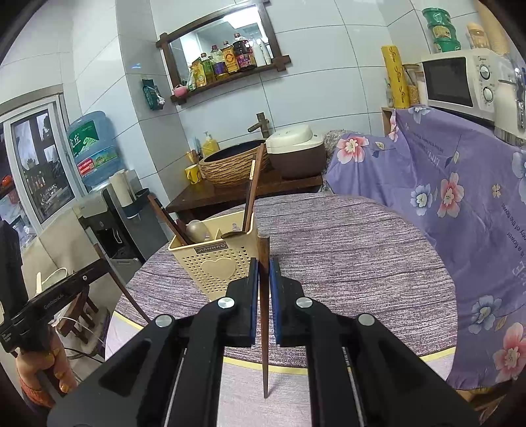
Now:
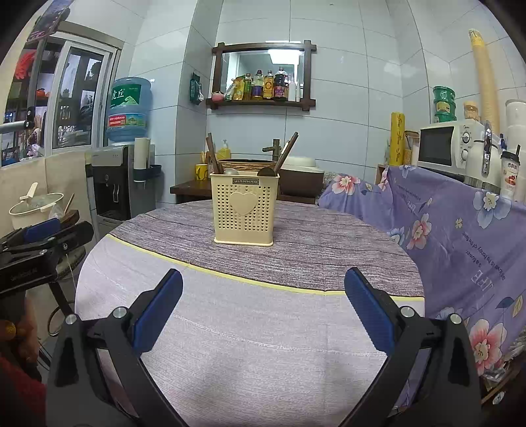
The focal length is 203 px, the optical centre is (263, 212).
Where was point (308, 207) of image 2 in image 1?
[314, 199]
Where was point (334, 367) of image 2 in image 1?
out of view
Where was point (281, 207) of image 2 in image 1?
[283, 209]
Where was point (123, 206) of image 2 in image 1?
[128, 243]
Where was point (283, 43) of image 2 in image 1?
[228, 7]
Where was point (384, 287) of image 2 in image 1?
[410, 346]
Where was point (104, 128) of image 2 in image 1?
[80, 176]
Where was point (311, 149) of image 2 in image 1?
[303, 111]
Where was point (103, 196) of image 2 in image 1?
[108, 240]
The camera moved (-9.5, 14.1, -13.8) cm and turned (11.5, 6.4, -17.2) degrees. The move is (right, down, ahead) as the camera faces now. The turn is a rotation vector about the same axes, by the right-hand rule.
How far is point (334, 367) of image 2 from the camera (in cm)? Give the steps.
In image 1: out of view, so can't triangulate
Depth by eye ≈ 16.0 cm
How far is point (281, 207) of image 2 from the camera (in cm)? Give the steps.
In image 1: (283, 209)
Lens distortion: small
Without the rotation = (283, 209) rotated by (-11.5, -6.4, 17.2) degrees = (255, 252)
Disparity in y = 252 − 207 = 45 px
Pixels from centre = 252 − 212 = 40 px
Depth = (focal length × move down − pixels from centre × move ahead) / disparity = (203 × 14.1 − 40 × (-13.8)) / 45 = (2862.3 − (-552)) / 45 = 3414.3 / 45 = 75.9 cm
